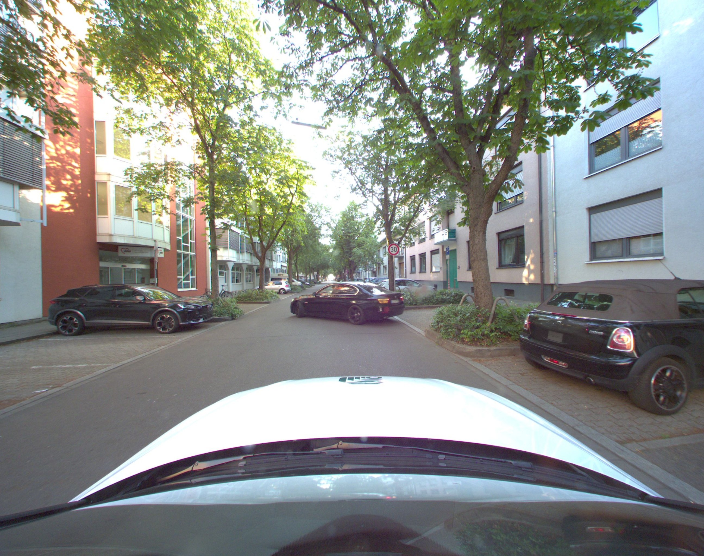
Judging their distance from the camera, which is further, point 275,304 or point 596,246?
point 275,304

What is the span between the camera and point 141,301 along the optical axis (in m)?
8.10

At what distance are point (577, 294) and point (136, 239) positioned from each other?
685 inches

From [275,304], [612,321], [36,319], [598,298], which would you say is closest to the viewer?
[612,321]

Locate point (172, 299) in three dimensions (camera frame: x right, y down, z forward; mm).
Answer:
(-6180, 751, 8809)

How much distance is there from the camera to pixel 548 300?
13.5 feet

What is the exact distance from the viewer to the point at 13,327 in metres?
8.82

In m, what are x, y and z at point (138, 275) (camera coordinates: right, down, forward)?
(-13.76, -0.03, 16.58)

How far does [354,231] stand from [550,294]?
32647 millimetres

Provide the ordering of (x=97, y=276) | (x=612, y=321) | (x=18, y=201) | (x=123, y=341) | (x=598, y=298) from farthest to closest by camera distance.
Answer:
(x=97, y=276) > (x=18, y=201) > (x=123, y=341) > (x=598, y=298) > (x=612, y=321)

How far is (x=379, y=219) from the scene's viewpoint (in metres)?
15.0

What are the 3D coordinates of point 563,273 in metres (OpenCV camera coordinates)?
(8.11, -0.10, 10.32)

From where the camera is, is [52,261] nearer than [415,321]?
No

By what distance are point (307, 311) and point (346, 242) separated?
109 ft

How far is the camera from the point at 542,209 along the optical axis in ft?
36.8

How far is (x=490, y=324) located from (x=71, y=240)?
52.8ft

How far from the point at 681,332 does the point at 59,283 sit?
17.5 metres

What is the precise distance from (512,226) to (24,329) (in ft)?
64.1

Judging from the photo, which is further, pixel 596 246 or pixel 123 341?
pixel 596 246

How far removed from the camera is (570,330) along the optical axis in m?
3.43

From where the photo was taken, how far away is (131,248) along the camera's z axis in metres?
13.9

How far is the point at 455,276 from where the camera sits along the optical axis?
19926 mm

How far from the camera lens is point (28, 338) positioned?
7.27 m
